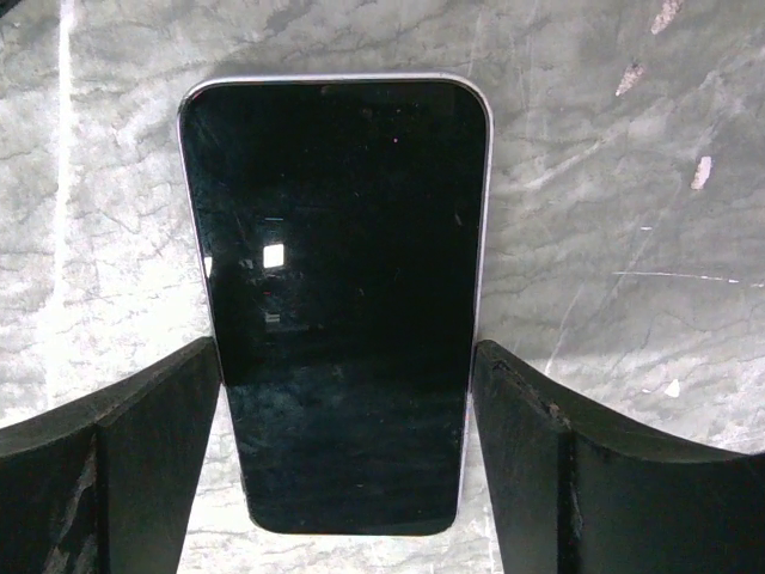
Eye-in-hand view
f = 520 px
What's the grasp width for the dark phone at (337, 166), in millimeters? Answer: 70 mm
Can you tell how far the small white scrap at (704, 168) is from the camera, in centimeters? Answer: 12.8 cm
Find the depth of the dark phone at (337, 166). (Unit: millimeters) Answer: 121 mm
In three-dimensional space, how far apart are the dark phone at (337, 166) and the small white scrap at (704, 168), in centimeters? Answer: 9.1 cm
